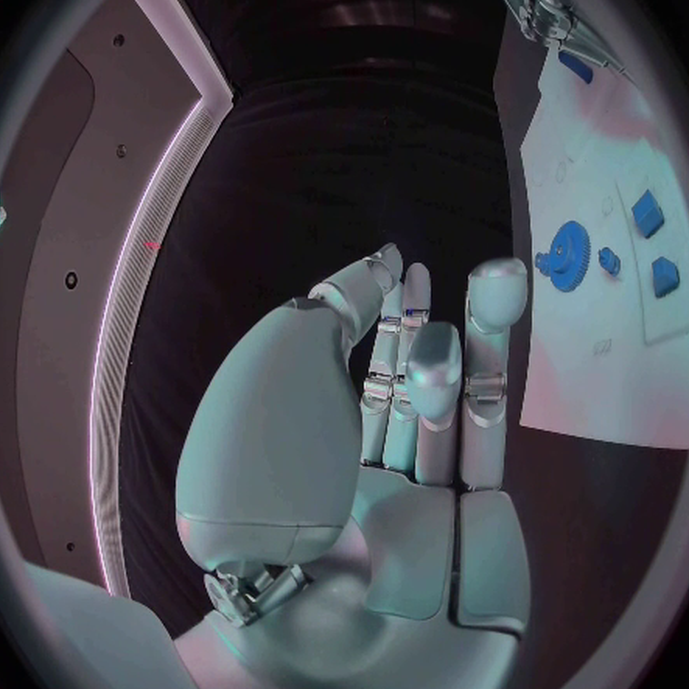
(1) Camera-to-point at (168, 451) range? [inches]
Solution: 28.7
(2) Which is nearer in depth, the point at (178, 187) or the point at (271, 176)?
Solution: point at (271, 176)
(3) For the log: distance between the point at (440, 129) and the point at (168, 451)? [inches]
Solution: 63.9
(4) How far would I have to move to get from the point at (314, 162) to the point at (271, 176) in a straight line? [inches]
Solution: 8.7
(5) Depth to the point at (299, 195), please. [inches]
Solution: 29.5
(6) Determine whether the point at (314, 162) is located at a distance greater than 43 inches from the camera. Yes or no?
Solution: No.
